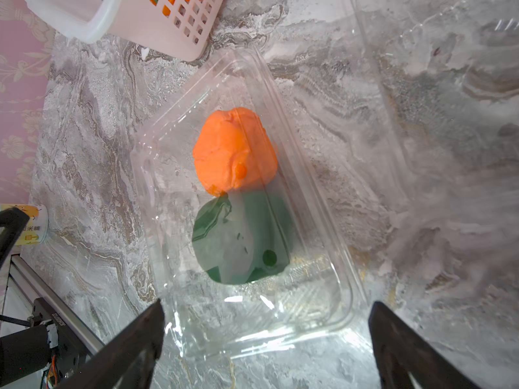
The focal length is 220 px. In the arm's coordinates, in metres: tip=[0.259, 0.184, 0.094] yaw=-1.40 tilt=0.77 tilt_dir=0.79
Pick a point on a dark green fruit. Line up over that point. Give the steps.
Dark green fruit: at (241, 239)
Spot straight below the gripper: (318, 275)
Offset right in the image ≈ -0.033 m
Offset up in the image ≈ 0.028 m
Image right, in the arm's axes = (cos(yaw), sin(yaw)) = (cos(-1.40), sin(-1.40)) = (0.170, -0.985)
Image up, in the arm's axes = (-sin(yaw), cos(yaw)) = (0.985, 0.170)
Move = offset right × image right + offset up × image up = -0.033 × (0.170, -0.985) + 0.028 × (0.985, 0.170) = (0.022, 0.037) m
New position = tip + move = (0.259, 0.184) + (0.022, 0.037) = (0.281, 0.221) m
Distance to move = √(0.022² + 0.037²) = 0.043 m
Lined up already (within 0.02 m)? 0.043 ≥ 0.02, so no
